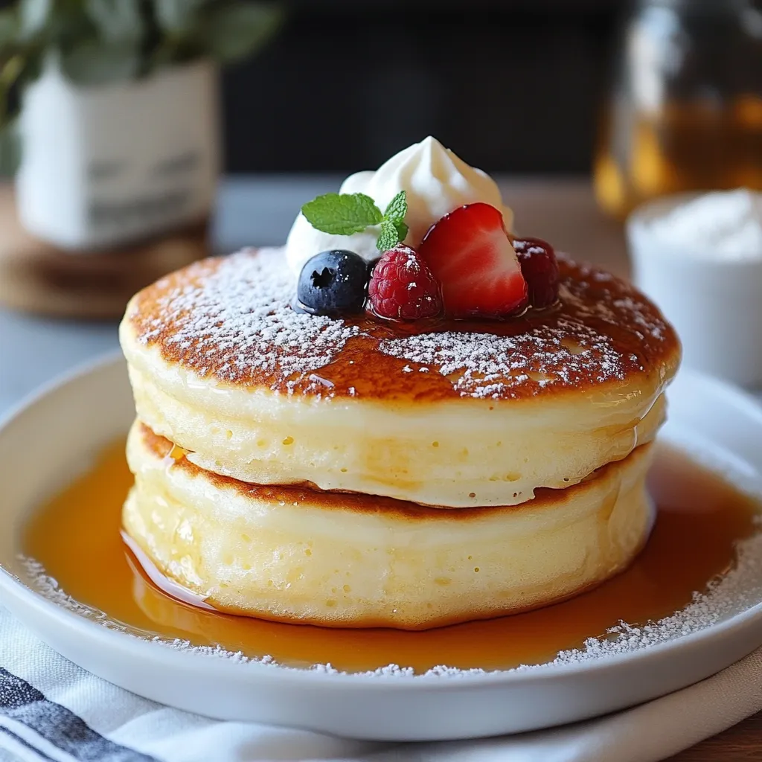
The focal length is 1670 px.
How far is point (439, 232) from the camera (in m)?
0.37
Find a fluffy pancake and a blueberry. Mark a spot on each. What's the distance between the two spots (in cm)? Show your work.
Fluffy pancake: at (394, 386), depth ≈ 34.0 cm
Blueberry: at (333, 283), depth ≈ 36.3 cm
Offset across the image ≈ 2.6 cm
Depth offset = 36.3 − 34.0 = 2.3 cm
Straight-line distance = √(offset across the image² + depth offset²) = √(2.6² + 2.3²) = 3.5 cm
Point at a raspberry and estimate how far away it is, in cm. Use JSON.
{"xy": [404, 286], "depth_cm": 35.7}
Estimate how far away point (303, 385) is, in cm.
34.1
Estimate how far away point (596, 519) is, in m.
0.36
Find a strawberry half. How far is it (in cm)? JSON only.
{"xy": [475, 263], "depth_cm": 36.3}
